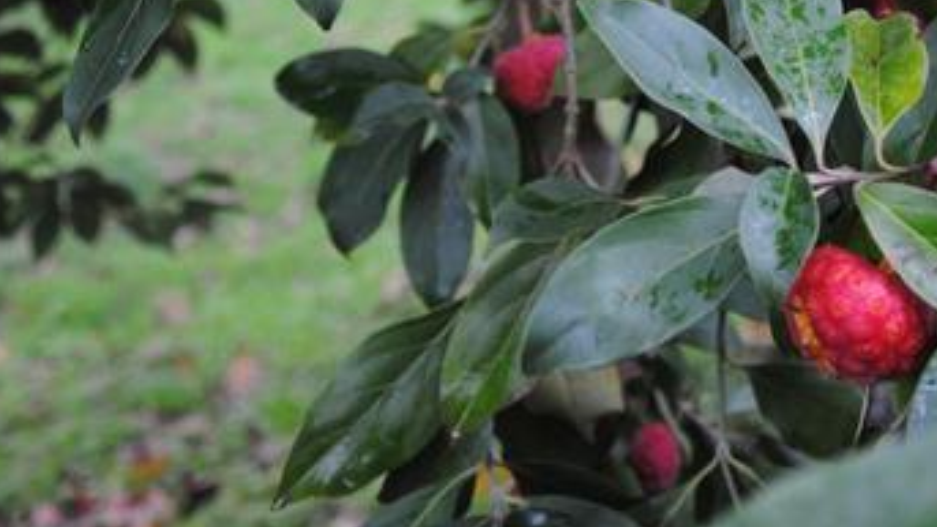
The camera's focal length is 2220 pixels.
The segment joining the glossy leaf located at (796, 20) and the red fruit located at (856, 318) has a length of 0.081 meters.
The real-world width of the red fruit located at (856, 318) is close to 0.035 meters.
Looking through the camera, the red fruit located at (856, 318) is about 0.531 meters away.
